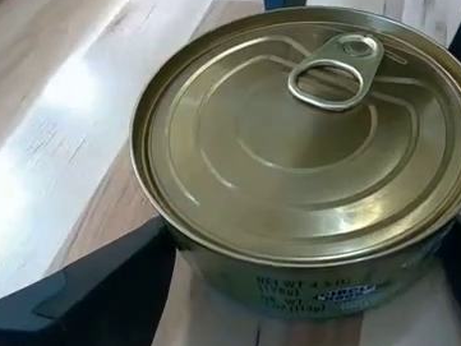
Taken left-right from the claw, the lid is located 2 millimetres left.
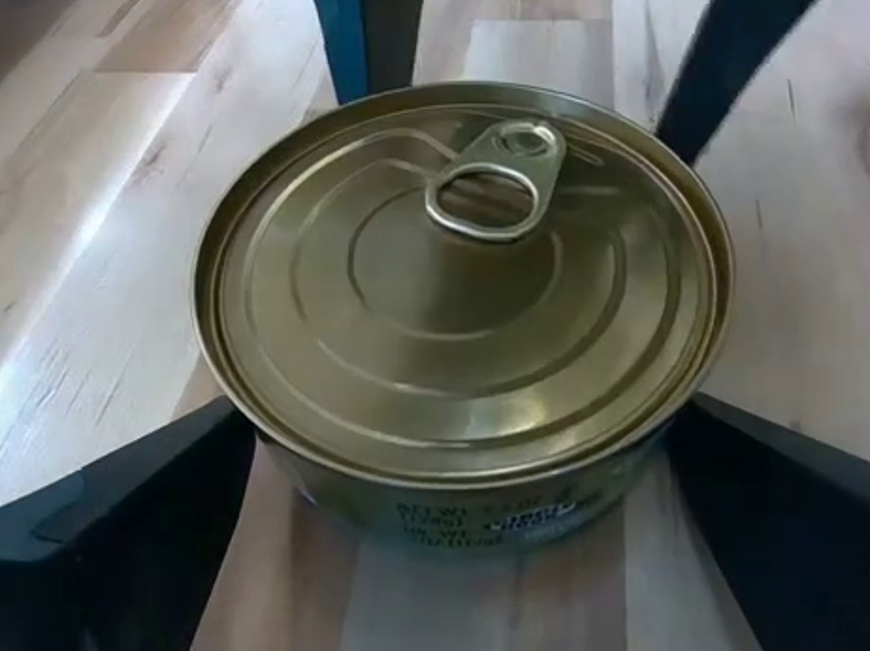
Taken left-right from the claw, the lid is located 3 millimetres left.
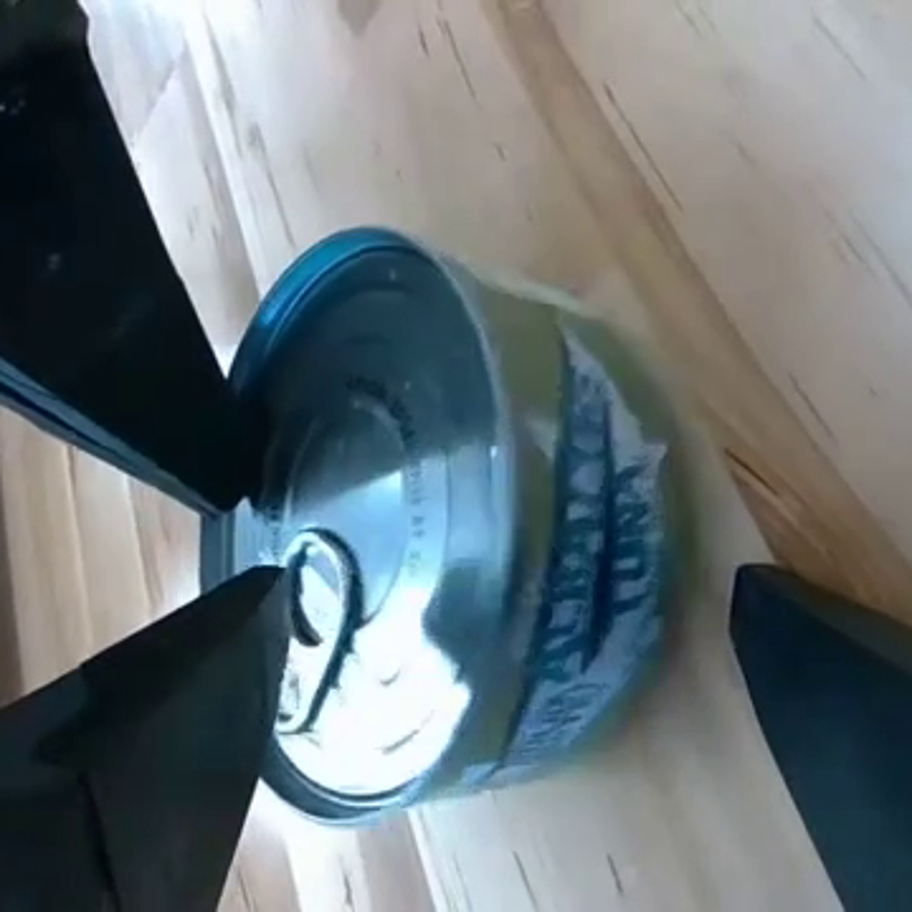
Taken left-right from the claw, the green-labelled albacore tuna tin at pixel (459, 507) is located 8 millimetres left.
